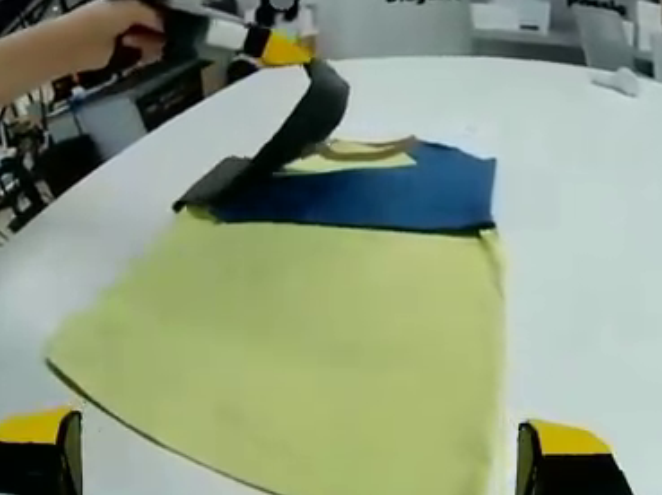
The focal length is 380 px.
What's the distance to point x=65, y=232 from the camera position, in metres? 0.468 meters
I want to know how far point x=325, y=4 is from point x=78, y=122. Measure in metres. 1.895 meters
How much distance separates the camera from point x=325, y=4, in metres? 2.232 meters
